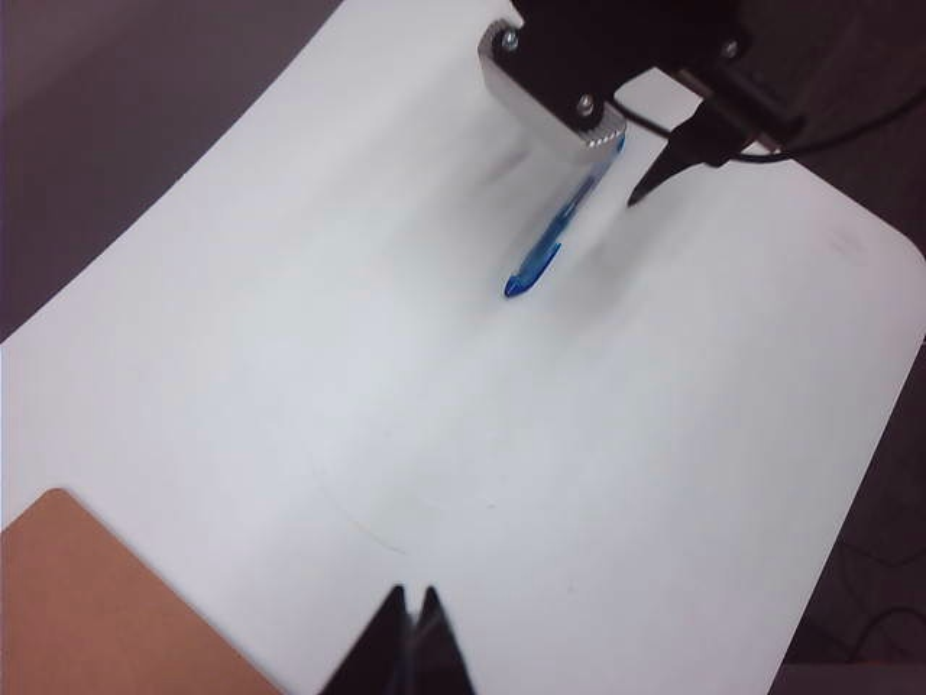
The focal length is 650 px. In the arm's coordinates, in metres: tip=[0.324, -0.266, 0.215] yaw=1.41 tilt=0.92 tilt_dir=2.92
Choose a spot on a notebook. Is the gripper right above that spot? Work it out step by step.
Notebook: pixel (87, 610)
Spot straight below the gripper: (413, 630)
Offset right in the image ≈ -0.155 m
Offset up in the image ≈ 0.006 m
Image right, in the arm's axes = (cos(yaw), sin(yaw)) = (cos(1.41), sin(1.41)) = (0.160, 0.987)
Image up, in the arm's axes = (-sin(yaw), cos(yaw)) = (-0.987, 0.160)
Move = offset right × image right + offset up × image up = -0.155 × (0.160, 0.987) + 0.006 × (-0.987, 0.160) = (-0.031, -0.152) m
Target = tip + move = (0.324, -0.266) + (-0.031, -0.152) = (0.293, -0.418) m
Length of the move = √((-0.031)² + (-0.152)²) = 0.155 m
Lined up (within 0.02 m)? 0.155 ≥ 0.02, so no
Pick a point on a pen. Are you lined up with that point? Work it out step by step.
Pen: pixel (551, 241)
Spot straight below the gripper: (413, 630)
Offset right in the image ≈ 0.074 m
Offset up in the image ≈ 0.228 m
Image right, in the arm's axes = (cos(yaw), sin(yaw)) = (cos(1.41), sin(1.41)) = (0.160, 0.987)
Image up, in the arm's axes = (-sin(yaw), cos(yaw)) = (-0.987, 0.160)
Move = offset right × image right + offset up × image up = 0.074 × (0.160, 0.987) + 0.228 × (-0.987, 0.160) = (-0.213, 0.110) m
Target = tip + move = (0.324, -0.266) + (-0.213, 0.110) = (0.111, -0.156) m
Length of the move = √((-0.213)² + 0.110²) = 0.240 m
Lined up (within 0.02 m)? 0.240 ≥ 0.02, so no
